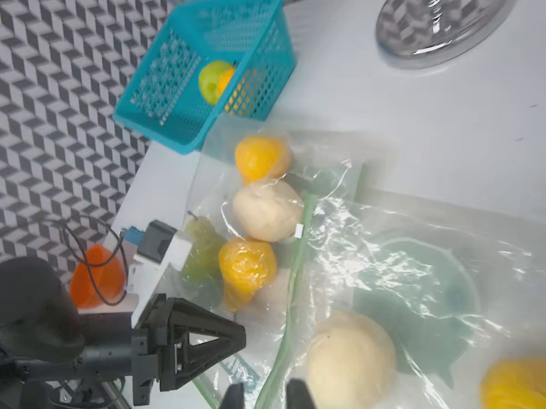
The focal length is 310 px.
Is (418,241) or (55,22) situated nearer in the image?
(418,241)

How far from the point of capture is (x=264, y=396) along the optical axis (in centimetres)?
29.7

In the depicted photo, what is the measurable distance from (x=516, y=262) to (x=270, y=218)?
20.7 cm

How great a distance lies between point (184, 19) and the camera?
0.605 m

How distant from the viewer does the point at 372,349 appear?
0.237 metres

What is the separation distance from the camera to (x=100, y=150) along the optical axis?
626mm

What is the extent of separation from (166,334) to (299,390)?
0.206 metres

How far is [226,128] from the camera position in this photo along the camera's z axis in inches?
15.32

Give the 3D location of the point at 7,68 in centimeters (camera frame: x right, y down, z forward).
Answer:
(-45.9, -21.9, 48.5)

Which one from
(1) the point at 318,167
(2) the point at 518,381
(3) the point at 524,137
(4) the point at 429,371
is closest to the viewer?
(2) the point at 518,381

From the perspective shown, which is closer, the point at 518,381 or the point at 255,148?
the point at 518,381

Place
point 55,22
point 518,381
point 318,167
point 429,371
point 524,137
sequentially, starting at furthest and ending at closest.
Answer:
point 55,22 > point 318,167 > point 524,137 > point 429,371 > point 518,381

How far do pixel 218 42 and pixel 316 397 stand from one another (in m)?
0.601

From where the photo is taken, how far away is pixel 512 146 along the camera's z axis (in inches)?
11.76

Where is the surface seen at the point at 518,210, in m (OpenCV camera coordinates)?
(0.200, 0.005, 0.276)

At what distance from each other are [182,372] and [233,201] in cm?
17.2

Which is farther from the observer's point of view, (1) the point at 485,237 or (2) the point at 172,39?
(2) the point at 172,39

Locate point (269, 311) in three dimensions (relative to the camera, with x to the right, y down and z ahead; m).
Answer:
(-0.006, 0.113, 0.343)

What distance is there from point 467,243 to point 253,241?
0.197 meters

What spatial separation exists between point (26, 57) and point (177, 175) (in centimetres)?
32.8

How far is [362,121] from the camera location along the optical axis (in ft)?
1.279

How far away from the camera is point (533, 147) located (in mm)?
291

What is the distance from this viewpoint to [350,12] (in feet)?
1.592
